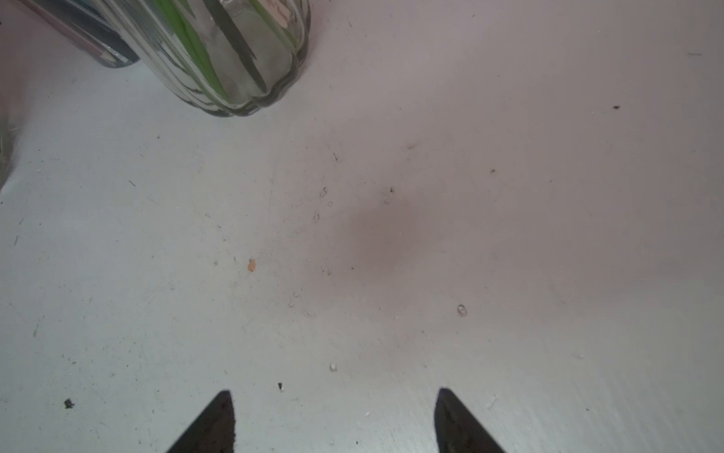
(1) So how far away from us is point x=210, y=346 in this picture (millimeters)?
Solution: It's roughly 188 mm from the lens.
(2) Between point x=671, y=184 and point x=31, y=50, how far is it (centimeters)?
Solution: Estimated: 47.5 cm.
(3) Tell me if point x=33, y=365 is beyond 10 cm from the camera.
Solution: Yes
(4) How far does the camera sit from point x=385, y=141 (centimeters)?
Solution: That's 18.8 cm.
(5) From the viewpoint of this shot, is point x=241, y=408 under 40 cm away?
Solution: Yes
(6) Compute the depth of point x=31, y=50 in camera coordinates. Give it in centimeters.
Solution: Roughly 25.5 cm.
